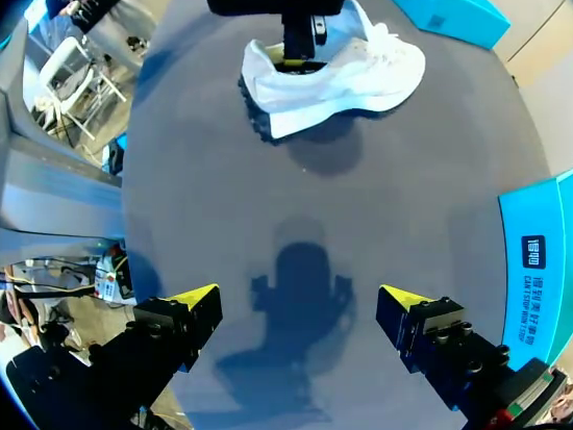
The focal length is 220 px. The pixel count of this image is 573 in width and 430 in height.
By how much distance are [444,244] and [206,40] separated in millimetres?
573

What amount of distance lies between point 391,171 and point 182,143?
311mm

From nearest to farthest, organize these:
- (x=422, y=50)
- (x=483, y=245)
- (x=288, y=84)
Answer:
1. (x=288, y=84)
2. (x=483, y=245)
3. (x=422, y=50)

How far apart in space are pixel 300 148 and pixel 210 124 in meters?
0.143

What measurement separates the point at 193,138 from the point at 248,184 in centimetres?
12.0

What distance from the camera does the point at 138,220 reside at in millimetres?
294

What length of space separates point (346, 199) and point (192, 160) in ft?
0.739

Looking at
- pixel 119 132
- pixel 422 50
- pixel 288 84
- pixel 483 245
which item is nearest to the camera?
pixel 288 84

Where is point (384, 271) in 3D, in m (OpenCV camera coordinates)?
(0.128, 0.075, 0.261)

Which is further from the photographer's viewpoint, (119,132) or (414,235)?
(119,132)

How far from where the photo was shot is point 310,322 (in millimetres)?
262

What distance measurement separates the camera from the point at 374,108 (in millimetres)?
256

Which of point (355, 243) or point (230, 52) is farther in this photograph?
point (230, 52)

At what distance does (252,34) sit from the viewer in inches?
12.47

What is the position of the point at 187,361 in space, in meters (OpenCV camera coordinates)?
(-0.043, 0.061, 0.070)

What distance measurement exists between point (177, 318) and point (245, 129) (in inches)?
10.90

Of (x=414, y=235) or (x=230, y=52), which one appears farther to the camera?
(x=230, y=52)

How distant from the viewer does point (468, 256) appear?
250 mm

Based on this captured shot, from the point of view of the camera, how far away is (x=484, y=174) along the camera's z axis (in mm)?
258

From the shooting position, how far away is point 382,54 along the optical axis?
0.687 ft

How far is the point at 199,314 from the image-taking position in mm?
87

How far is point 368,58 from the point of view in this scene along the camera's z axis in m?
0.203

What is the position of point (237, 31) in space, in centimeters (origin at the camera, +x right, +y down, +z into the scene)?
(-10.8, -36.9, 32.1)
